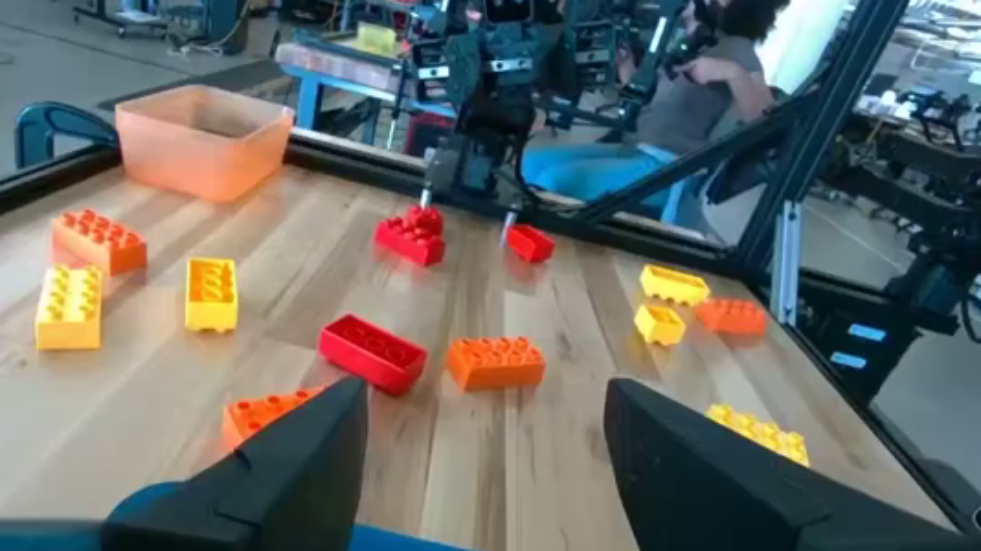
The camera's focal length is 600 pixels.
How far into the scene is the yellow block located at [68, 300], counting from the camera?
1: 50.6cm 2: 35.1cm
Answer: 2
Camera-to-orange two-by-four block located at [489, 362] range?
1: 40.4cm 2: 21.8cm
Answer: 1
How wide is the orange two-by-four block located at [489, 362], for grasping purposes?
1: 3.4cm 2: 6.6cm 3: 25.6cm 4: 13.0cm
Answer: 1
How long is the orange two-by-four block located at [489, 362], measured along its longest visible side?
1: 27.9cm 2: 17.4cm 3: 6.7cm 4: 10.8cm
Answer: 3
How much distance lies between the yellow block located at [68, 300] and the orange two-by-four block located at [489, 362], point to point?
1: 26.3cm 2: 57.6cm 3: 126.4cm
Answer: 1
